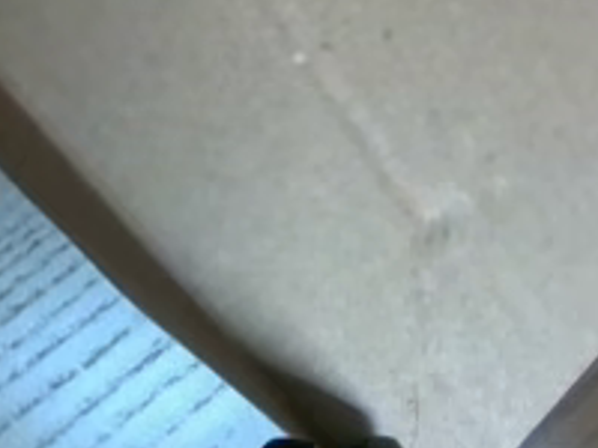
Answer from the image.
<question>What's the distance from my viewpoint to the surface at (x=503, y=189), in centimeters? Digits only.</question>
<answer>9.5</answer>
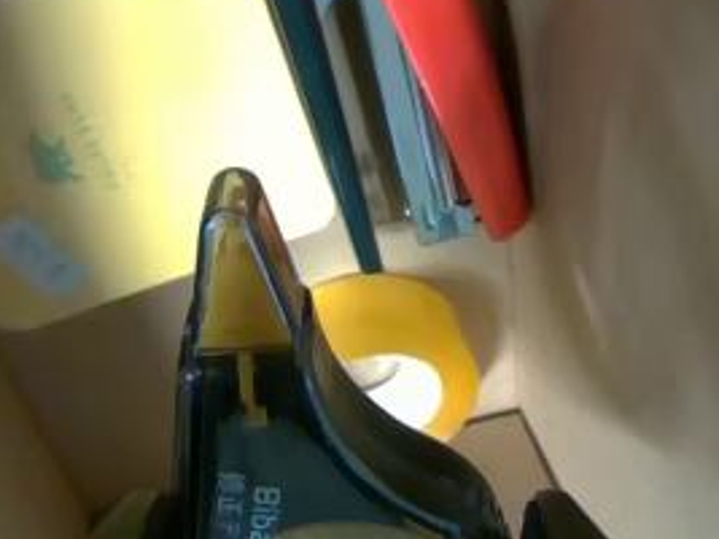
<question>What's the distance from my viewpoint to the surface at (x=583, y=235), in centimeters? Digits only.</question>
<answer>16.6</answer>
